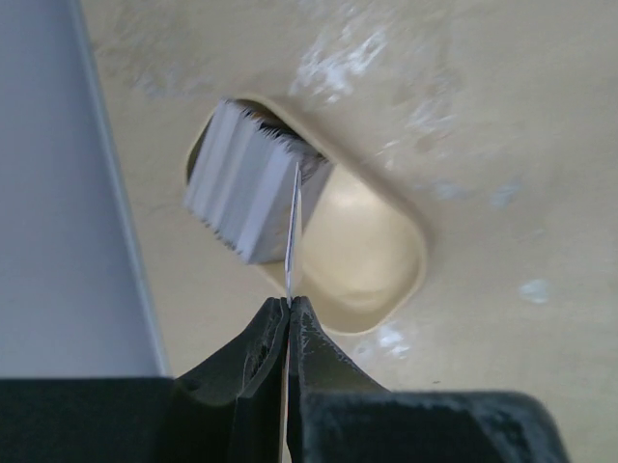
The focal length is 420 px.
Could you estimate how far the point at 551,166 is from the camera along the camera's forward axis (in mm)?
262

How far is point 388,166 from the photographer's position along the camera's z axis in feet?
0.99

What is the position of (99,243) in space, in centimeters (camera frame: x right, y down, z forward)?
(-21.4, 1.2, 42.4)

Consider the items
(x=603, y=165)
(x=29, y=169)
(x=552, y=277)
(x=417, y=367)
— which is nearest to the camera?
(x=603, y=165)

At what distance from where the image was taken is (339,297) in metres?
0.33

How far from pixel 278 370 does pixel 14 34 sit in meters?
0.43

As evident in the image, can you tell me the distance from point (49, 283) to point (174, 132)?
178 millimetres

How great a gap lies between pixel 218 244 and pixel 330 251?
0.11m

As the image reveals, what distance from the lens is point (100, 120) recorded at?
1.325 feet

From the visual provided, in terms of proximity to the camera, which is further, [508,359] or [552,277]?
[508,359]

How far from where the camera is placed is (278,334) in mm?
102

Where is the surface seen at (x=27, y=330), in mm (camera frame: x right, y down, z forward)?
(-239, 84, 350)

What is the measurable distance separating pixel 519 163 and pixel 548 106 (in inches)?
1.50

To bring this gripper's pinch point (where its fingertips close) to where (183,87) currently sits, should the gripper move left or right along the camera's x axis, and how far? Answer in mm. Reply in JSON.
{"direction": "left", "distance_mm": 99}

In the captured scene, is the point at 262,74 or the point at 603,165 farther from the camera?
the point at 262,74

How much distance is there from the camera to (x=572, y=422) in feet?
0.94

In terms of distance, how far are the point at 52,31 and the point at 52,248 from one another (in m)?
0.21

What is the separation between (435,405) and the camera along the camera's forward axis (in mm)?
31

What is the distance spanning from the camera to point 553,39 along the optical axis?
24.9 cm

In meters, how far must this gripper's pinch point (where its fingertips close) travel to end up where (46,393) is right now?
0.12

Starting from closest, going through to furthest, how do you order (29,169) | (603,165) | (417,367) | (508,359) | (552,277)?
(603,165)
(552,277)
(508,359)
(417,367)
(29,169)

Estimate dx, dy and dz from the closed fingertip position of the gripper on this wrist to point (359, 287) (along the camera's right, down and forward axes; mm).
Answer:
(46, 18, 176)

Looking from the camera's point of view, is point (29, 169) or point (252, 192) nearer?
point (252, 192)

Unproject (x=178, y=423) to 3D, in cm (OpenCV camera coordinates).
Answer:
(-1.1, 1.5, 3.3)

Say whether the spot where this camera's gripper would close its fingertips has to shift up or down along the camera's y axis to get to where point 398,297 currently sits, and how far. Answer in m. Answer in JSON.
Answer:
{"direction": "down", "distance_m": 0.023}

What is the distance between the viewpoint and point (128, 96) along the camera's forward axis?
1.221 feet

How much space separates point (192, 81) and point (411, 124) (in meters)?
0.18
